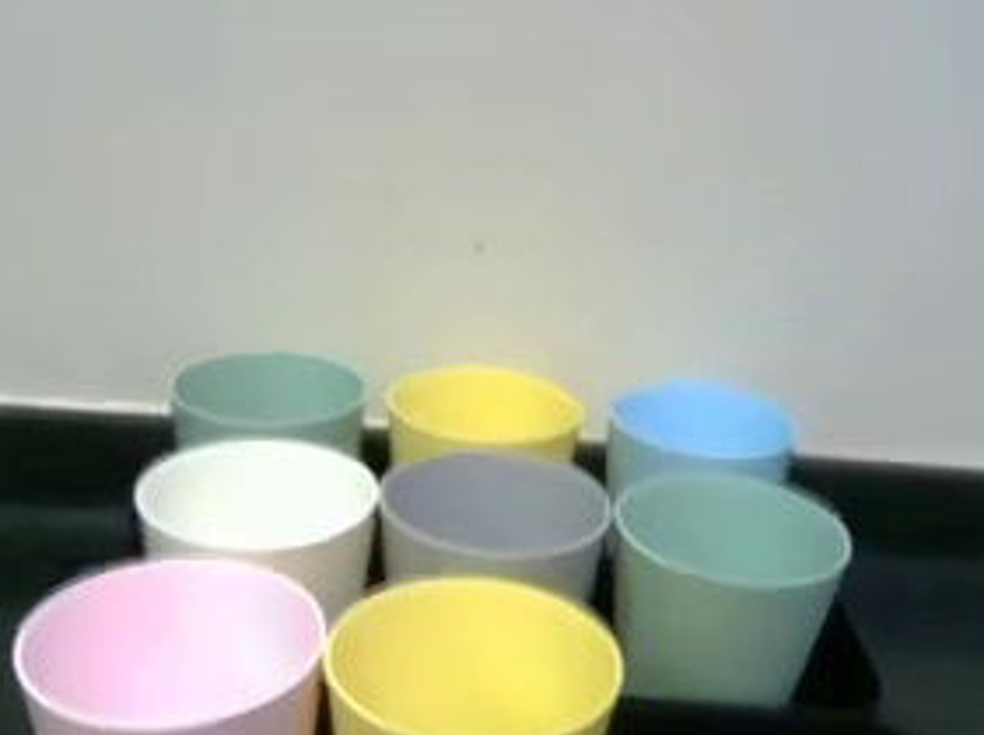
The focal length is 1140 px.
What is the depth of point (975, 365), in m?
0.503
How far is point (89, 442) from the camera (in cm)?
49.2
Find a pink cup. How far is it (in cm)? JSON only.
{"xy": [169, 649], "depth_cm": 30.7}
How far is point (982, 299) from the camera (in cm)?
49.0
